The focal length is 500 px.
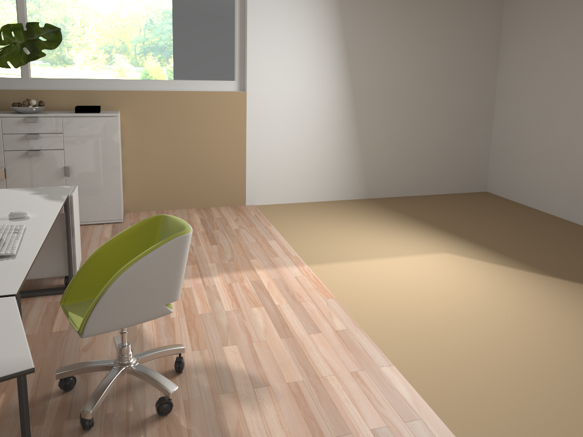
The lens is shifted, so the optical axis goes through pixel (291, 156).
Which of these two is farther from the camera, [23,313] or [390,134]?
[390,134]

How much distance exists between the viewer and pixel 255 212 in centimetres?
550

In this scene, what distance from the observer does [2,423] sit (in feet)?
7.19

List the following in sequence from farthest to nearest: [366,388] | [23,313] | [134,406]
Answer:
[23,313]
[366,388]
[134,406]

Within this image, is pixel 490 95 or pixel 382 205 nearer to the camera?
pixel 382 205

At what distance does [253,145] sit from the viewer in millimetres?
5673

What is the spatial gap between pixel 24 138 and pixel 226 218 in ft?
6.75

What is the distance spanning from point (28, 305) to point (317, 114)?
11.8 ft

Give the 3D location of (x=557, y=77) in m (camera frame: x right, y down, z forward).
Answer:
(2.95, -0.87, 5.55)

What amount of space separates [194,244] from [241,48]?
2.28 metres

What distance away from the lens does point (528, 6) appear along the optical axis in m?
5.94

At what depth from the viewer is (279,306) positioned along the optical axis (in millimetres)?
3323

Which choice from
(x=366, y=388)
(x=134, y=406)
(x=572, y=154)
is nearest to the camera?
(x=134, y=406)

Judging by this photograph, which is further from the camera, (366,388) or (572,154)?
(572,154)

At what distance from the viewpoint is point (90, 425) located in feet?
7.05

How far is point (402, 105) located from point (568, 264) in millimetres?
2658

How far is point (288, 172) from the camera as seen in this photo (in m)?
5.85

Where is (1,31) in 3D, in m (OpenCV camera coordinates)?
(-2.70, -1.17, 4.67)

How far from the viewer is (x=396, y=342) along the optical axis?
9.59 feet

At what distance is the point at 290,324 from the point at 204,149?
9.27ft

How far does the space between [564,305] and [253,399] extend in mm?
2312

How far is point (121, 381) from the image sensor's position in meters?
2.50

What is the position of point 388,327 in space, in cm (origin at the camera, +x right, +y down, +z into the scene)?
(60, 105, 309)
